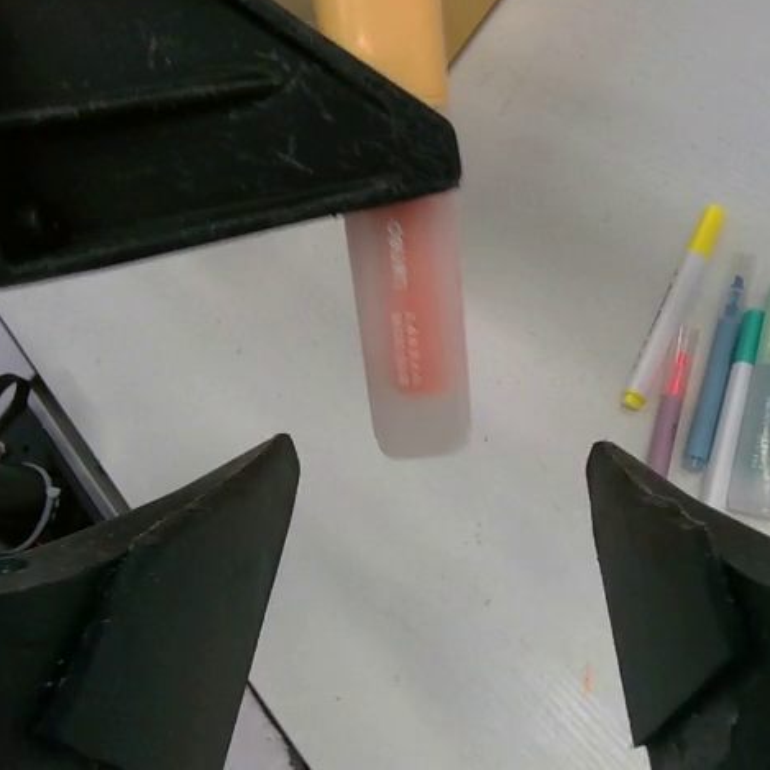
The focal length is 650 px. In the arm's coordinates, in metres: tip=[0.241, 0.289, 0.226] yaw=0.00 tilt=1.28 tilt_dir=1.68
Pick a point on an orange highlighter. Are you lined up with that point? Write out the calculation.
Orange highlighter: pixel (404, 252)
Going straight down, the gripper lands at: (441, 457)
Offset right in the picture ≈ 0.007 m, after correcting for the viewing angle (in raw pixels, the point is left of the landing spot)
Offset up in the picture ≈ 0.033 m
Picture right, in the arm's axes = (cos(yaw), sin(yaw)) = (cos(0.00), sin(0.00)) = (1.000, 0.000)
Picture up, in the arm's axes = (-sin(yaw), cos(yaw)) = (0.000, 1.000)
Move = offset right * picture right + offset up * picture up = 0.007 * (1.000, 0.000) + 0.033 * (0.000, 1.000) = (0.007, 0.033) m
New position = tip + move = (0.241, 0.289) + (0.007, 0.033) = (0.248, 0.322) m
Distance to move = sqrt(0.007^2 + 0.033^2) = 0.034 m
Lined up (within 0.02 m)? 0.034 >= 0.02, so no
